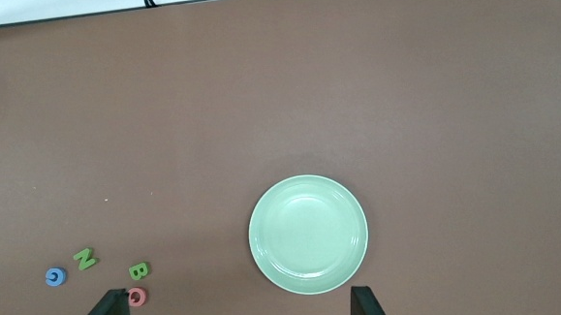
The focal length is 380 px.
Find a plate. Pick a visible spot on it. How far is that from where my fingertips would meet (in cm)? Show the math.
Where the fingertips would meet: pixel (240, 294), depth: about 16.4 cm
Plate: pixel (308, 228), depth: about 64.4 cm
Ahead = object depth - fingertip depth = 64.4 - 16.4 = 48.0 cm
Right of the fingertips: about 8.6 cm
Down from the fingertips: about 6.1 cm
Total distance = sqrt(ahead^2 + right^2 + down^2) = sqrt(48.0^2 + 8.6^2 + 6.1^2) = 49.1 cm
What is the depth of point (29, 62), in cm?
68.6
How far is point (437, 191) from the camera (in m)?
0.644
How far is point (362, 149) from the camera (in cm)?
65.4
